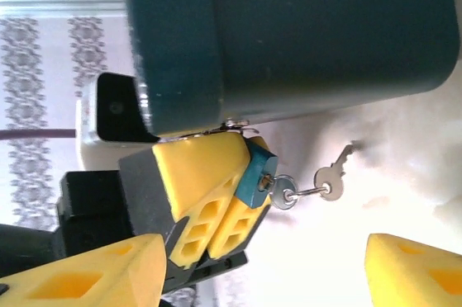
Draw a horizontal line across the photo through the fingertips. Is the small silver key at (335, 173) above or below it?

Above.

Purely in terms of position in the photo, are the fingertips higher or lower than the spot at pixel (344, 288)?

Higher.

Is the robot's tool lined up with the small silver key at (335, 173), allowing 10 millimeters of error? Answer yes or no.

No

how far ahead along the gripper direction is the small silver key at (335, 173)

Approximately 38 millimeters.

